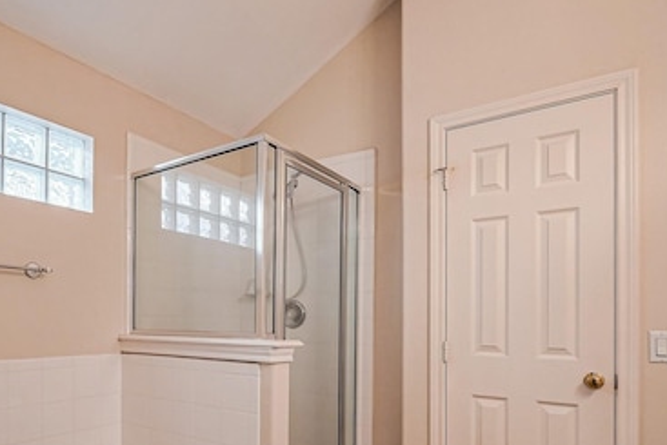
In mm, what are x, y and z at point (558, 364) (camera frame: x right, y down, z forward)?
(853, 571, 2002)

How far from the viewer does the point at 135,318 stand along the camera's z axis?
2.15 meters

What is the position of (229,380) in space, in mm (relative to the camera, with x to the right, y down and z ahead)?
(-416, 632, 1769)

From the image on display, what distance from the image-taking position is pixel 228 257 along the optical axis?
82.4 inches

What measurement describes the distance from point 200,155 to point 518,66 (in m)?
1.40

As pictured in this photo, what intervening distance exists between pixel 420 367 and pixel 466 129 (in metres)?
1.08

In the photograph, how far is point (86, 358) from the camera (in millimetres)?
1905

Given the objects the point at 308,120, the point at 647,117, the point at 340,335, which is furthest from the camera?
the point at 308,120

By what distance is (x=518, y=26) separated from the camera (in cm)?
228

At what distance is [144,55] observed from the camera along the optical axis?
88.1 inches

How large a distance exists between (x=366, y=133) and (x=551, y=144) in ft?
3.24

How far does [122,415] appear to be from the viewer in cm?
202

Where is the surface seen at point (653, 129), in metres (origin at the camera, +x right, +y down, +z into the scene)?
(1.11, -0.31, 2.01)

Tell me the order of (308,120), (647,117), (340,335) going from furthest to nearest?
(308,120)
(340,335)
(647,117)

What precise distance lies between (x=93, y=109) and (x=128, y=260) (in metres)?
0.74

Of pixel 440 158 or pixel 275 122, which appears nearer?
pixel 440 158

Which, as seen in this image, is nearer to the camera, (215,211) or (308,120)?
(215,211)

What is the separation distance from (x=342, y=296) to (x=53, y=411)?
1524mm

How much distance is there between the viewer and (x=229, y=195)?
213 cm

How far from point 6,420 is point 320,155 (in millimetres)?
2138

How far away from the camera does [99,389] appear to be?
1.94 m

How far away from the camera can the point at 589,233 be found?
79.7 inches

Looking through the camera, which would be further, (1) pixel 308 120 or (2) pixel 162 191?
(1) pixel 308 120
